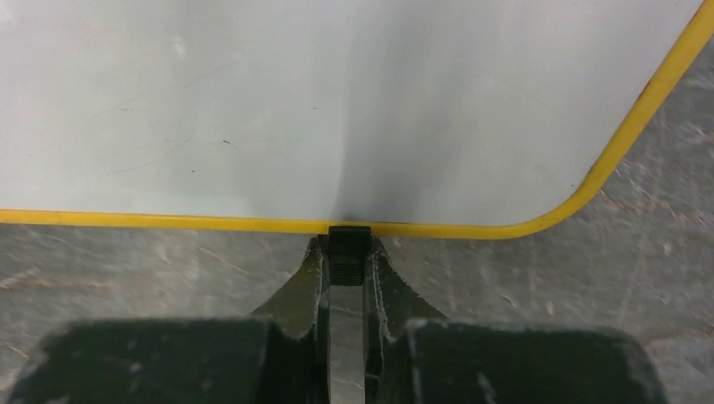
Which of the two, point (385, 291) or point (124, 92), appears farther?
point (124, 92)

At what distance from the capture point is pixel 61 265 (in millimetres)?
148

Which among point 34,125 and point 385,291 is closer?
point 385,291

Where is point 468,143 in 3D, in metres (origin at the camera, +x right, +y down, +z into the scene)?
(0.043, -0.023, 0.150)

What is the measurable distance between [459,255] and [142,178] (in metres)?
0.129

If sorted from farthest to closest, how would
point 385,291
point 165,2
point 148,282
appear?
point 148,282 > point 165,2 > point 385,291

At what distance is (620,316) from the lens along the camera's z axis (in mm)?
168

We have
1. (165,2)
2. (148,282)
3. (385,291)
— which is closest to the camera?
(385,291)

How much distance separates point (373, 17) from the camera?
0.437 feet

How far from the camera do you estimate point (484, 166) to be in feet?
0.501

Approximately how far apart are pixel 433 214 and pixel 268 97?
78mm

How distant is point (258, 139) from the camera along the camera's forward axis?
0.480 ft

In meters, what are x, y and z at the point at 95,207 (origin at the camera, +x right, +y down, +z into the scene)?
(-0.101, 0.002, 0.148)

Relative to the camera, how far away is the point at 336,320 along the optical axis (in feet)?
0.242

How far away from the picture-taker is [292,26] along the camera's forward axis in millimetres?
134

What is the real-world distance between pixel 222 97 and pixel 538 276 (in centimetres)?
14.5

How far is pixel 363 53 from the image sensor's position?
138 mm

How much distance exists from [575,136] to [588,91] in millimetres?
17

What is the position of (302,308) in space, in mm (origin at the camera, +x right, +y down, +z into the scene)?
(-11, 22, 81)

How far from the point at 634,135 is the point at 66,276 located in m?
0.228

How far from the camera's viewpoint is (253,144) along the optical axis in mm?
147

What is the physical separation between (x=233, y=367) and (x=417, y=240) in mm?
132
